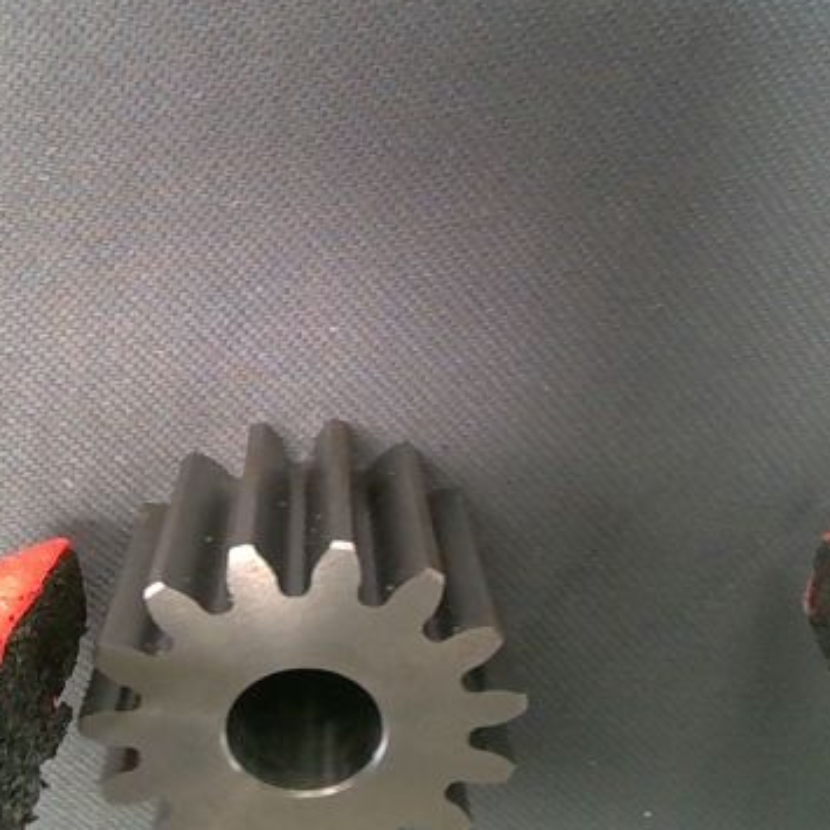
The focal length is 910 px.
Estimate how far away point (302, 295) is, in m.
0.10
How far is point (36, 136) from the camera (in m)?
0.09
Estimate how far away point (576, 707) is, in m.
0.11
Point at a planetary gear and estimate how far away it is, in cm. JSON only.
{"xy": [305, 716], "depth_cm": 9.0}
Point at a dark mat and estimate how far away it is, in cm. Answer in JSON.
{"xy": [545, 134], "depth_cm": 9.0}
